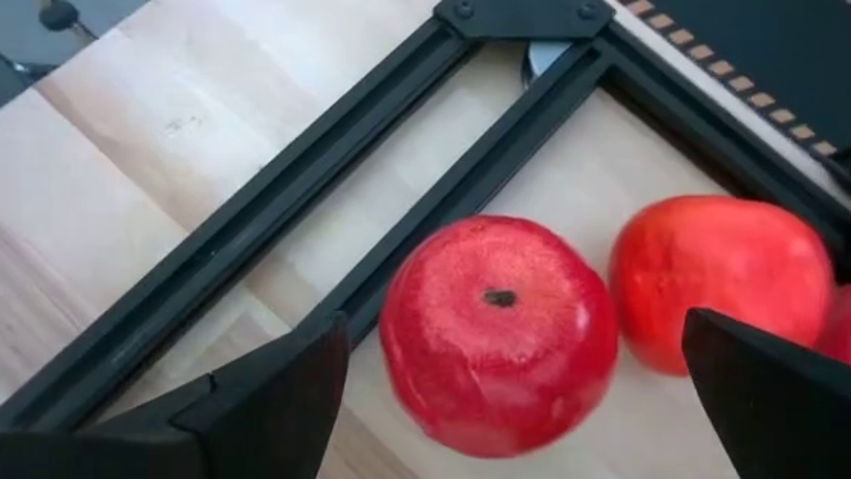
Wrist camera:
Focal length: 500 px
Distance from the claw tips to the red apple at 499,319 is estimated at 3.2 cm.
